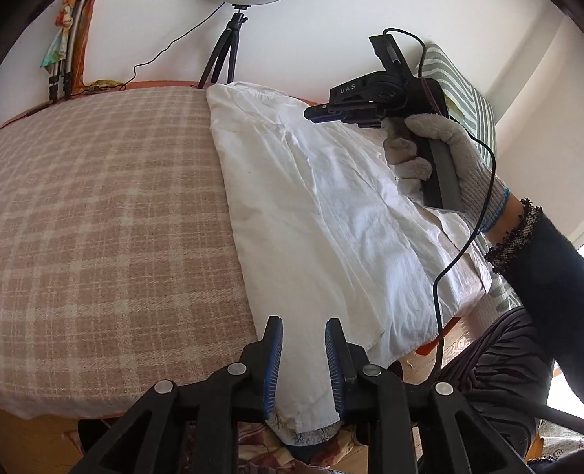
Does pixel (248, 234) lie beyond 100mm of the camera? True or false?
true
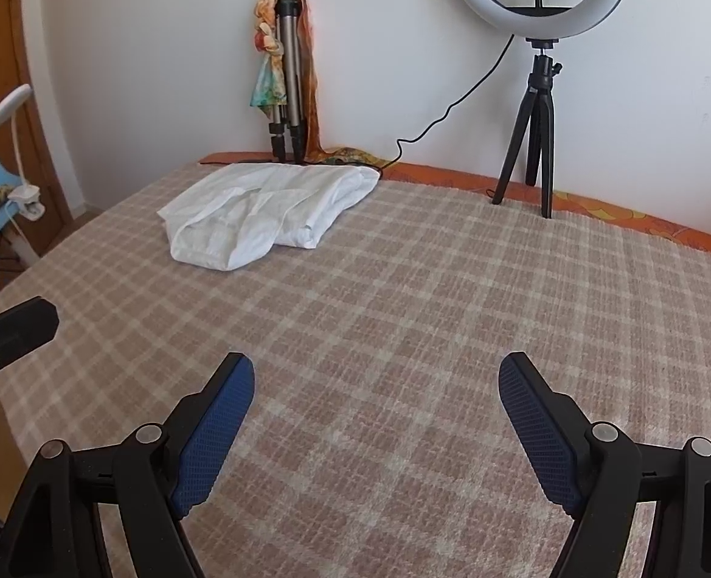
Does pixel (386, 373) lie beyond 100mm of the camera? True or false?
true
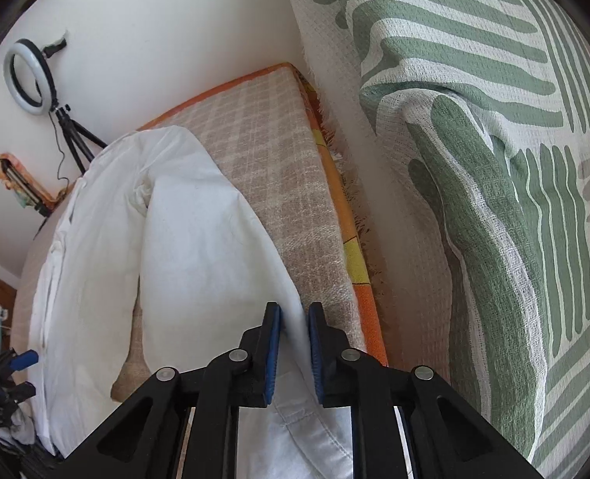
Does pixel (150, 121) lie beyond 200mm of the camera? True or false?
true
